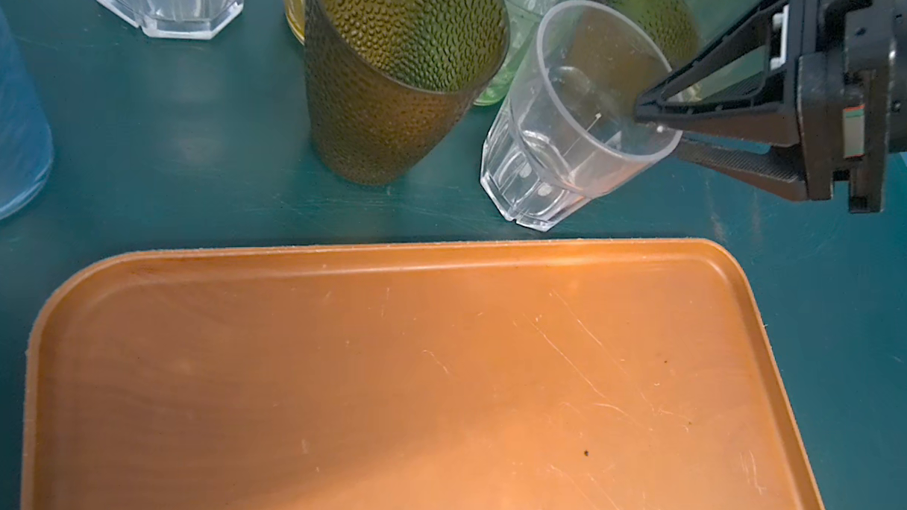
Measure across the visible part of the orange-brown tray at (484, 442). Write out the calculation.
True size: about 38.6 cm
Opposite edges: (24, 461), (806, 461)
Apparent size = 806 - 24 = 782 px
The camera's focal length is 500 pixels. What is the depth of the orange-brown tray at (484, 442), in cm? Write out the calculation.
Depth = focal length * true size / apparent size = 500 * 38.6 / 782 = 24.7 cm
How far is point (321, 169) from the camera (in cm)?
25.2
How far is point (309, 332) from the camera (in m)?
0.221
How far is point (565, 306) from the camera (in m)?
0.284
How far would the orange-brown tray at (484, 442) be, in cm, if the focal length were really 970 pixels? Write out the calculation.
Depth = focal length * true size / apparent size = 970 * 38.6 / 782 = 47.9 cm
